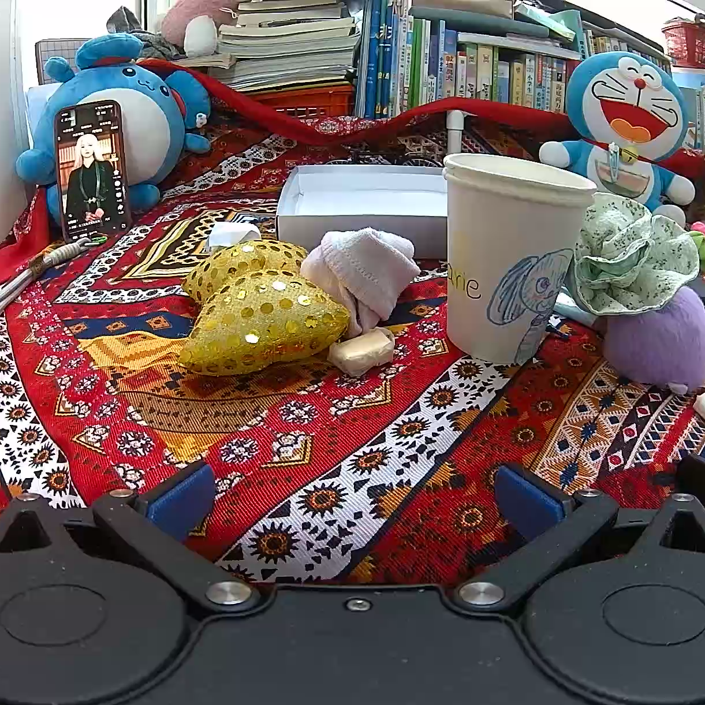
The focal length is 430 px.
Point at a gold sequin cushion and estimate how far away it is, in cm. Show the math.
Position in the image: (272, 316)
Endpoints: (187, 339), (332, 299)
Span in pixels = √((332 - 187)² + (339 - 299)²) = 150 px
True span ≈ 7.2 cm
Distance from the camera = focal length × true span / span in pixels = 430 × 7.2 / 150 = 20.6 cm
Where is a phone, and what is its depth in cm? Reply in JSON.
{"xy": [89, 131], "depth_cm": 35.3}
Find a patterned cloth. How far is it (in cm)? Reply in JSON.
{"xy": [368, 478], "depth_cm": 15.4}
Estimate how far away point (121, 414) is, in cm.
17.3
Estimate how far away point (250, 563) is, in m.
0.130
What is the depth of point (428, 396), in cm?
19.3
